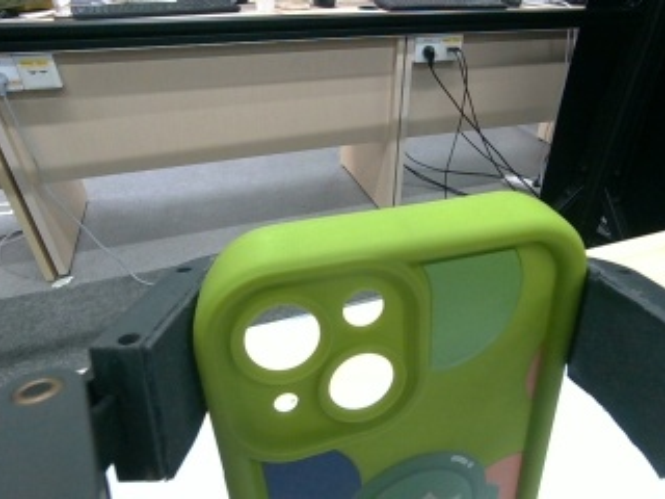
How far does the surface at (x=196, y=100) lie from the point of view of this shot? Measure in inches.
The depth is 54.3 inches.
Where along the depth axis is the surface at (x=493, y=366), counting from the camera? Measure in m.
0.088 metres or so.
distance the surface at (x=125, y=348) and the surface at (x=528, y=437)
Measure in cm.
Somewhere around 8.6 centimetres.
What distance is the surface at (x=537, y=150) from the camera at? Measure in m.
About 2.259 metres from the camera.
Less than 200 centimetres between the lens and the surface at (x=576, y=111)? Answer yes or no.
yes
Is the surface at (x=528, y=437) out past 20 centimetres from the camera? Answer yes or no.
no
